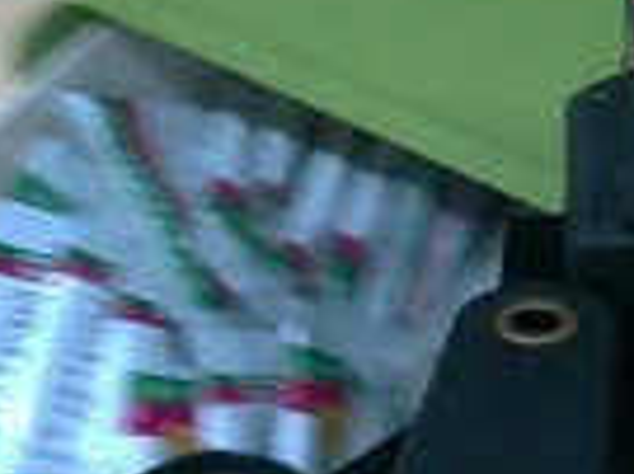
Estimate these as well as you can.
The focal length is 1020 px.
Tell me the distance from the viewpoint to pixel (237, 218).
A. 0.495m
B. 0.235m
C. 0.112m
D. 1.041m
B.
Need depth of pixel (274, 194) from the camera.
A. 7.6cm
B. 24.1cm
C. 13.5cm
B.
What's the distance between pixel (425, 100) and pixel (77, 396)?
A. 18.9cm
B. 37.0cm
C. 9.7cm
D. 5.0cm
C.
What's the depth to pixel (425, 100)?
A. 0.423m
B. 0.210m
B.
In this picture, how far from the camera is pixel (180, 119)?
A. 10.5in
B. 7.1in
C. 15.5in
A.
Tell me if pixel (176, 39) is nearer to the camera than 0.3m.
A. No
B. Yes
B.
